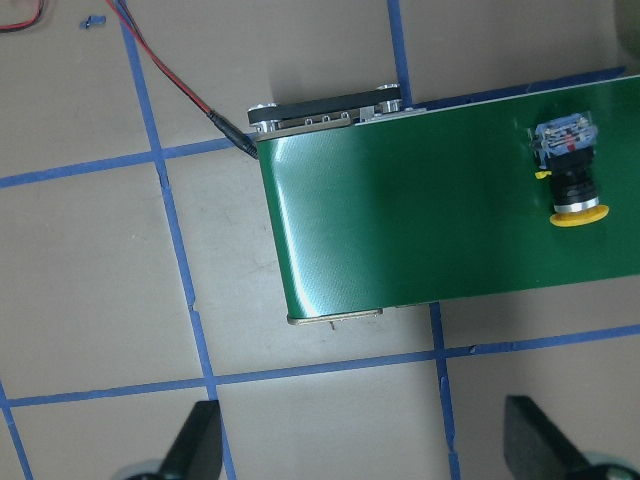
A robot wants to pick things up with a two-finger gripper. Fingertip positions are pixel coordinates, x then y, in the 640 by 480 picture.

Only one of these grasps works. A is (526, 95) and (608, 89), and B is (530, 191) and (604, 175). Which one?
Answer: B

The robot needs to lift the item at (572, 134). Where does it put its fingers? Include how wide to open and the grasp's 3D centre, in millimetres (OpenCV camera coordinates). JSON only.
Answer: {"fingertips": [[508, 159], [619, 182]], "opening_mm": 85, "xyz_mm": [181, -53, 348]}

